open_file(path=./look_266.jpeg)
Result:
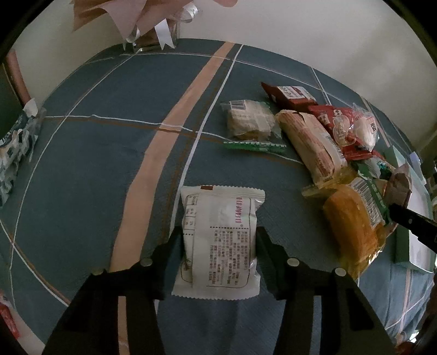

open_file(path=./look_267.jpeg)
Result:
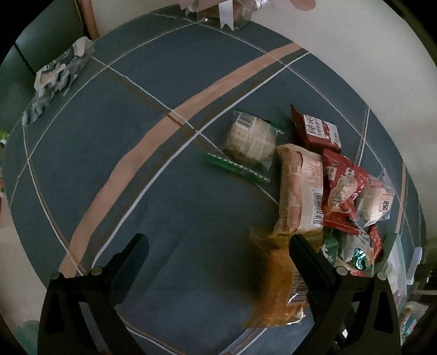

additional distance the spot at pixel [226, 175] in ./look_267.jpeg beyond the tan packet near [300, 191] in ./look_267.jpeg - 26 millimeters
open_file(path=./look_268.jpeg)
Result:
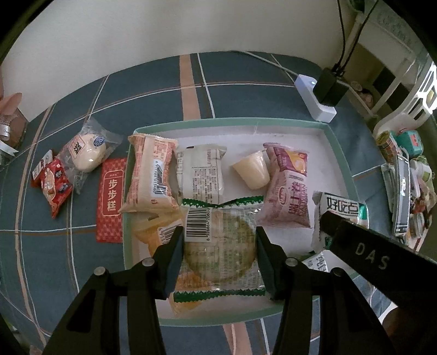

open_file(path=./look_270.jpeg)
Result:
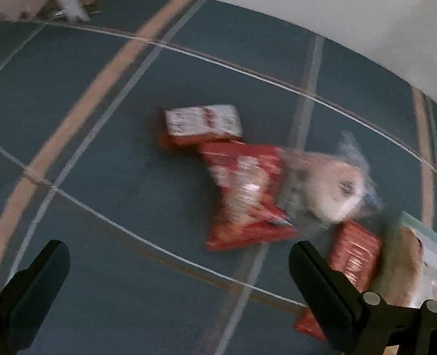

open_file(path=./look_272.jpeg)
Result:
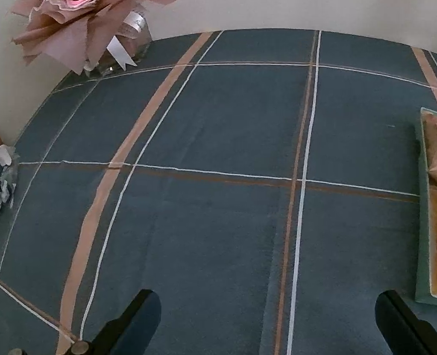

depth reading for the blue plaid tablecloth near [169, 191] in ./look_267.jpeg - 161 millimeters
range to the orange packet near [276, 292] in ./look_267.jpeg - 115 millimeters
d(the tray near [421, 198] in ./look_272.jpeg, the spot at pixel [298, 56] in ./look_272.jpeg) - 302 millimeters
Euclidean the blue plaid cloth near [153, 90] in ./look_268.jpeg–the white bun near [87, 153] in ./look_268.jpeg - 174 millimeters
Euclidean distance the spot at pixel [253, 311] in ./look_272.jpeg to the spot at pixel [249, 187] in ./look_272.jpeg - 121 millimeters
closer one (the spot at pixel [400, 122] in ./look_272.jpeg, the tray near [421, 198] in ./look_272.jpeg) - the tray near [421, 198] in ./look_272.jpeg
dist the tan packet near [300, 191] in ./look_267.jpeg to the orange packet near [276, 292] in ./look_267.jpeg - 94 millimeters
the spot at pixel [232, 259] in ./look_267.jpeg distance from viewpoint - 154 millimeters
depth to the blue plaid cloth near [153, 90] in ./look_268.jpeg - 263 millimeters
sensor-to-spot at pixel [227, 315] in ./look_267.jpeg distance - 140 millimeters
